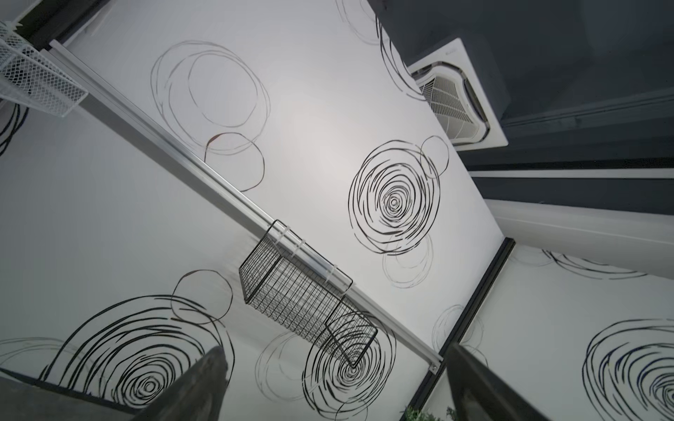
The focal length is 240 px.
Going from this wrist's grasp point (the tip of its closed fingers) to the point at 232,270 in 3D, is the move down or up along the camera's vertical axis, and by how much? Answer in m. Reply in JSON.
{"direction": "down", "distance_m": 0.071}

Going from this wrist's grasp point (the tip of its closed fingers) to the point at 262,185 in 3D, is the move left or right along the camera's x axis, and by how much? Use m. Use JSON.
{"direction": "left", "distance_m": 0.162}

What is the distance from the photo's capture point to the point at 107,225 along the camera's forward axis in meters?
0.432

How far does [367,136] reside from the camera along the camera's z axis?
61.5 centimetres

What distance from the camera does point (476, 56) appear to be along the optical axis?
1728 mm

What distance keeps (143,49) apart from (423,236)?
780 millimetres

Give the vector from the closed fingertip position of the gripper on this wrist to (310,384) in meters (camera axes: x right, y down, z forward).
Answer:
(-0.068, 0.395, 0.561)

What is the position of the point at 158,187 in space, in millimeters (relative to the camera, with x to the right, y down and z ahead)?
(-340, -46, 456)

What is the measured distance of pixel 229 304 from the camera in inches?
21.30

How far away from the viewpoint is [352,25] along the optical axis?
554 millimetres

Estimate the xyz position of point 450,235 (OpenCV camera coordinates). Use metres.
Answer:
(0.395, 0.070, 0.803)

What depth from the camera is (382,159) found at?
2.115 ft

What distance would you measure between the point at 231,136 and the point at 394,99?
423mm

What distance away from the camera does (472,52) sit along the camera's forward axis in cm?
170.4

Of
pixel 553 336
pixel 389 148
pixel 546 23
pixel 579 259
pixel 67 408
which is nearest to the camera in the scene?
pixel 67 408

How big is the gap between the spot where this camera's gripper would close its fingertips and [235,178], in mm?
475

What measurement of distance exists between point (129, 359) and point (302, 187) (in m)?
0.475

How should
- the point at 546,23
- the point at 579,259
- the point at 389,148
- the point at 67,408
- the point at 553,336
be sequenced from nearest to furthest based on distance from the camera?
the point at 67,408
the point at 389,148
the point at 553,336
the point at 579,259
the point at 546,23

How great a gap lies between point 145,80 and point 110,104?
0.074 meters

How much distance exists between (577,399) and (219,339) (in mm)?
904

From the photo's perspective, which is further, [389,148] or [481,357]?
[481,357]

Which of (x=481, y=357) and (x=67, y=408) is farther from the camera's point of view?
(x=481, y=357)

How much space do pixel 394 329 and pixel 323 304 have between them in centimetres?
28.2

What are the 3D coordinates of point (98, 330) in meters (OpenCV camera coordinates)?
(-0.443, 0.205, 0.440)

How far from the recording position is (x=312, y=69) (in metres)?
0.532

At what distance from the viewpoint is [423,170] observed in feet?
2.329

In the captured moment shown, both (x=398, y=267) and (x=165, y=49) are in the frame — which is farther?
(x=398, y=267)
